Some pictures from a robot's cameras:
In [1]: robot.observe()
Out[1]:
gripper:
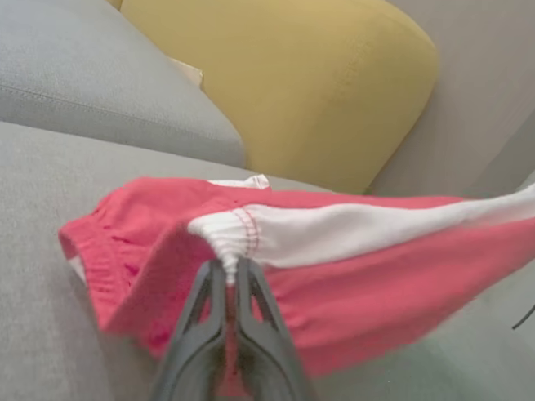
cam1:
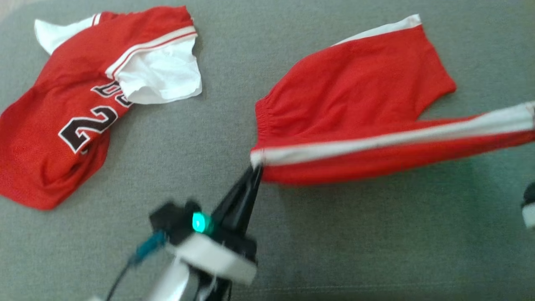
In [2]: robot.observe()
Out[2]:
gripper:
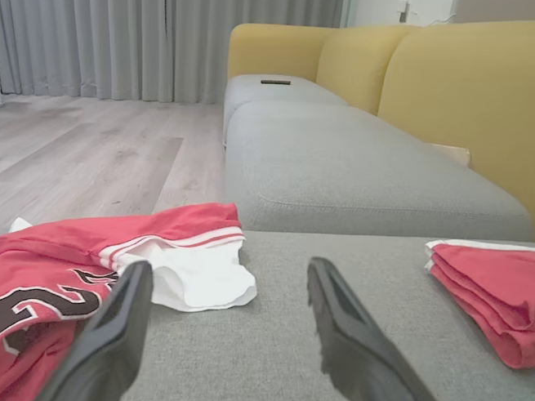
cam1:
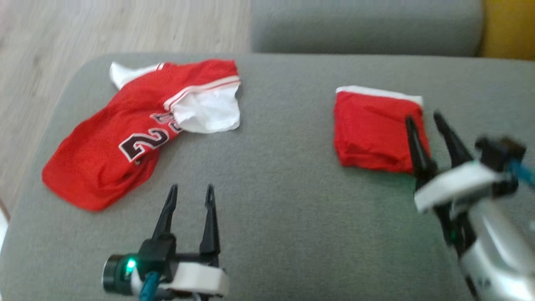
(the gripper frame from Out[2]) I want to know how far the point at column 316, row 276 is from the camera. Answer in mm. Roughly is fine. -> Roughly 99 millimeters from the viewpoint.
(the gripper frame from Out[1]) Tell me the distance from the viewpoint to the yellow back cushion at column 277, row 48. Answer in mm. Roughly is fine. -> It's 864 millimeters away.
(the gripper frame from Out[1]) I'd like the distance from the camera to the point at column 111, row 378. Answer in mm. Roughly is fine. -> That's 177 millimeters.
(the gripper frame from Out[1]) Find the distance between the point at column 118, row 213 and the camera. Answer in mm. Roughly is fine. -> Approximately 212 millimeters.
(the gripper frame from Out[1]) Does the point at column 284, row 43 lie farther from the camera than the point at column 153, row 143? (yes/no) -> yes
